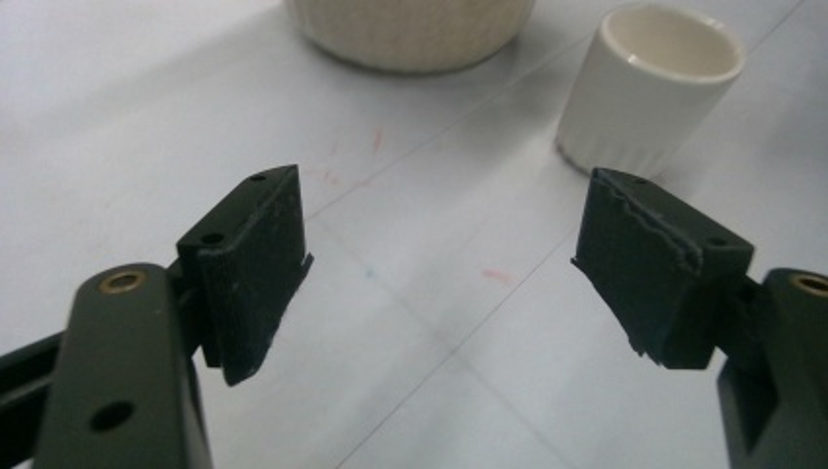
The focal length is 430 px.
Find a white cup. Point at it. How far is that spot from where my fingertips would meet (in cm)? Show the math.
Where the fingertips would meet: at (432, 216), depth ≈ 10.8 cm
White cup: at (645, 92), depth ≈ 18.2 cm
Forward = object depth − fingertip depth = 18.2 − 10.8 = 7.4 cm
Right of the fingertips ≈ 9.5 cm
Down from the fingertips ≈ -5.7 cm
Straight-line distance = √(forward² + right² + down²) = √(7.4² + 9.5² + (-5.7)²) = 13.3 cm
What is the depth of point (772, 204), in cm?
22.7
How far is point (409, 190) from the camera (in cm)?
21.9
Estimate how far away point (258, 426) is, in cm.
15.0
